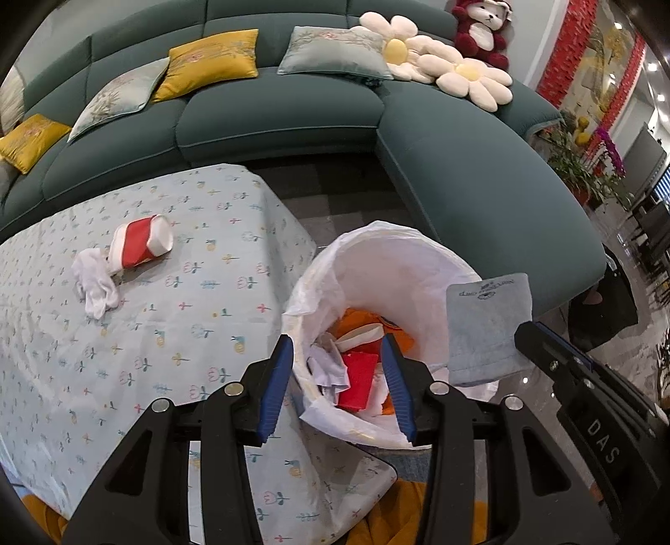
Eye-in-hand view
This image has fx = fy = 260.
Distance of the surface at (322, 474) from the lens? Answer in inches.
Approximately 9.4 in
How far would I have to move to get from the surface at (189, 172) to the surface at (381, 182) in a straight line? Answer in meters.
Approximately 0.878 m
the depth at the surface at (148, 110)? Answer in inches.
Approximately 23.7 in
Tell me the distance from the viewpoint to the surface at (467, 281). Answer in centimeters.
Approximately 30.5 cm
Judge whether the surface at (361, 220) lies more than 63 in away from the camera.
No
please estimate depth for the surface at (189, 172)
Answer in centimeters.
Approximately 38.1 cm
